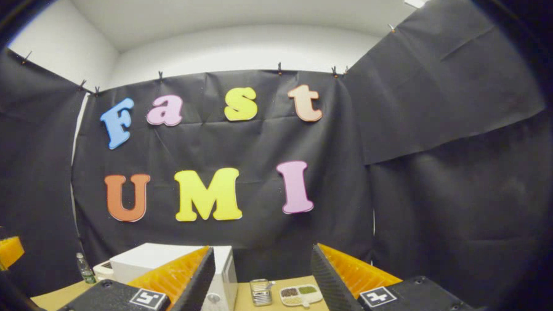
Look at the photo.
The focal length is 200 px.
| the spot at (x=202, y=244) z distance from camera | 866mm |
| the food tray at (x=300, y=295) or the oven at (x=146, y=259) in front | The oven |
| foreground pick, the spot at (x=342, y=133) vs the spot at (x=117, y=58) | The spot at (x=342, y=133) |
